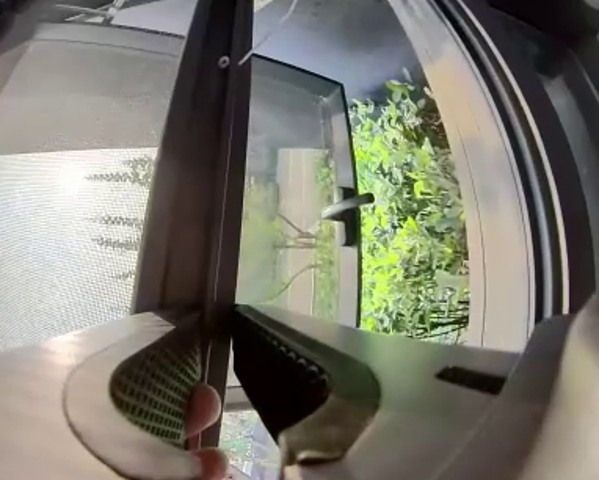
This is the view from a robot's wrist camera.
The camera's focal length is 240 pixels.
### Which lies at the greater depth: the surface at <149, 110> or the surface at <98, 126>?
the surface at <149, 110>

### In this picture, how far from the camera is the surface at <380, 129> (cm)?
about 60.5 cm

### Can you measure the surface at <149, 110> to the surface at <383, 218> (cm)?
about 58.4 cm

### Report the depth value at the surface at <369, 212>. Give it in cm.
about 64.7 cm

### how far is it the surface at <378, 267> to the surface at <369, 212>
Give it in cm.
about 14.1 cm

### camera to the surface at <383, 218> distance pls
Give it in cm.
about 61.0 cm

